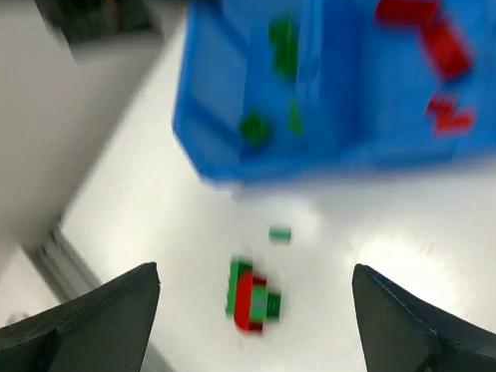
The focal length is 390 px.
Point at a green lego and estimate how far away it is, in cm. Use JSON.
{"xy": [254, 127], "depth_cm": 46.5}
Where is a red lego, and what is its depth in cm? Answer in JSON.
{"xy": [405, 11], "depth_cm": 41.1}
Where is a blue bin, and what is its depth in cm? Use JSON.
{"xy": [365, 84], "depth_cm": 43.4}
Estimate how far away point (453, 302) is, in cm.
34.5
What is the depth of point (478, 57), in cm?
38.0
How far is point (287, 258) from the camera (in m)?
0.433
